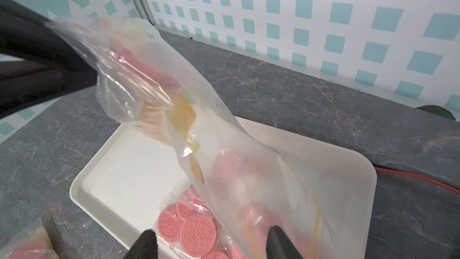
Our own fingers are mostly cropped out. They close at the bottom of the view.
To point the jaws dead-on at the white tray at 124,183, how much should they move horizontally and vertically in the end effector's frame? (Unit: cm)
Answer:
It's 14.0 cm to the left and 15.4 cm down.
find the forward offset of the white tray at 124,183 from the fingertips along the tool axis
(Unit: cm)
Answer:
About 21.4 cm, forward only.
